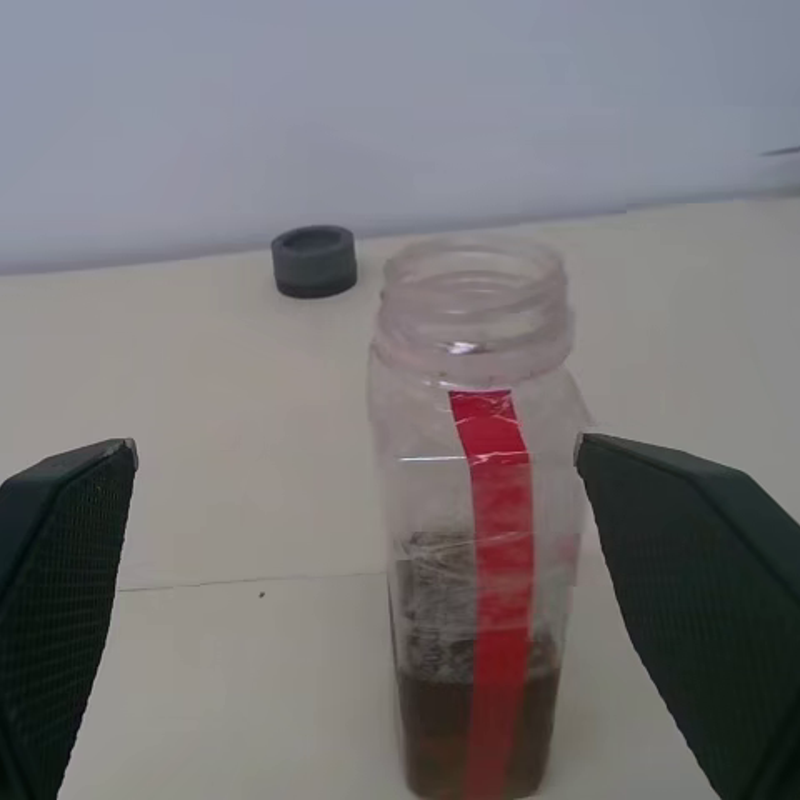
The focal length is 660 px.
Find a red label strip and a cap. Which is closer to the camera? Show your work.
Red label strip: pixel (485, 420), depth ≈ 15.5 cm
Cap: pixel (315, 265), depth ≈ 49.6 cm
Compare the depths: 15.5 < 49.6
Closer: red label strip
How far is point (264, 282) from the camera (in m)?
0.56
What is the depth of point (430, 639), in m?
0.16
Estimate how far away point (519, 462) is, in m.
0.13
